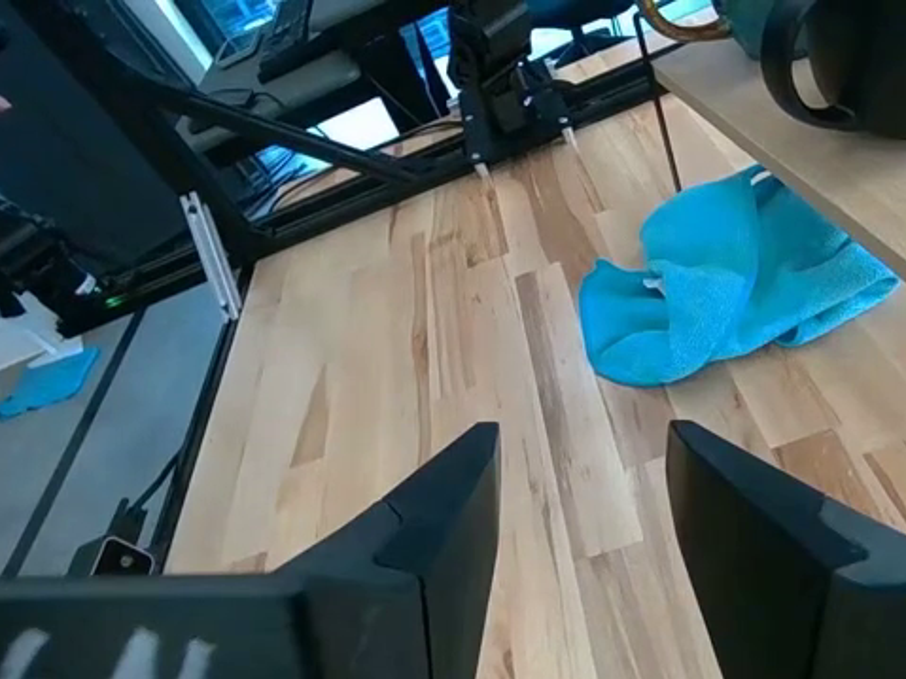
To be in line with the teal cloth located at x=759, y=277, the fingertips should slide fifteen centimetres right.
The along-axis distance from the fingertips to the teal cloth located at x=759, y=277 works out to thirty-three centimetres.
